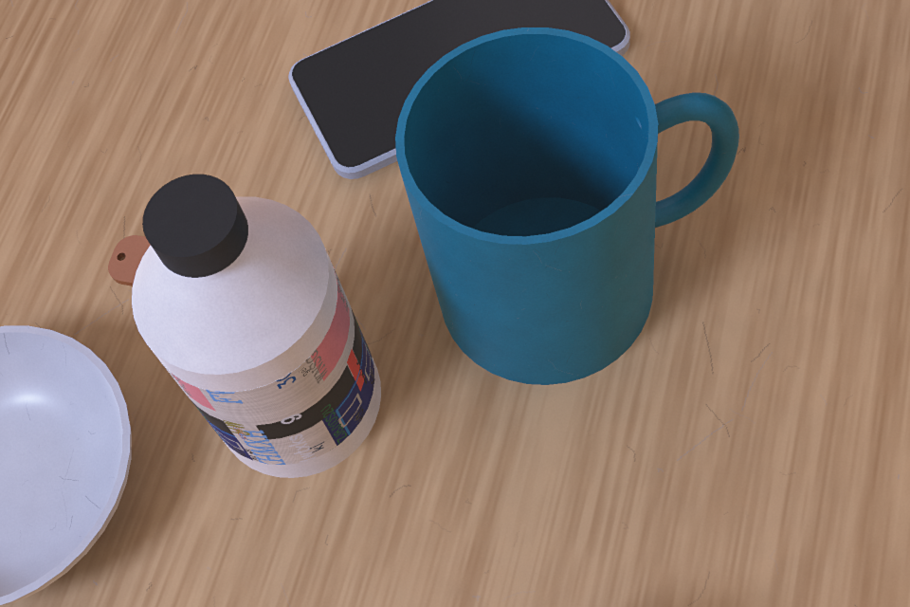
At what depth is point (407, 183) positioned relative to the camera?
42.0 cm

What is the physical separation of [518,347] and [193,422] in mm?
140

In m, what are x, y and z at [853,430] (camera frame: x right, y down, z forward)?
(0.151, 0.048, 0.477)

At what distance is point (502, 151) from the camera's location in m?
0.503

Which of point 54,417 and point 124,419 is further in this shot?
point 54,417

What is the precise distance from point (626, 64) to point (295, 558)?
0.222 m

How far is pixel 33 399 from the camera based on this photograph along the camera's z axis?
0.520 metres

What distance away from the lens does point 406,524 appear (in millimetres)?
482

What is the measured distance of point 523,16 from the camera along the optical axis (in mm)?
579

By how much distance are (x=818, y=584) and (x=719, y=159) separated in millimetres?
160

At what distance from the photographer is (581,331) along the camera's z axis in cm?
46.4

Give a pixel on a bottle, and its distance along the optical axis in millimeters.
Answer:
[254,326], 404 millimeters

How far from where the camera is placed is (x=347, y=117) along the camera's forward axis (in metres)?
0.565

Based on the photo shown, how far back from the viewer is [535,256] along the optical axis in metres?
0.410

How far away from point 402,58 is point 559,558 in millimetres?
242

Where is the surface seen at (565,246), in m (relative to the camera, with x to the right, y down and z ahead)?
(0.036, -0.019, 0.407)

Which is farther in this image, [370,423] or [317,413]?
[370,423]

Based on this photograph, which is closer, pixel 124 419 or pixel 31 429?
pixel 124 419
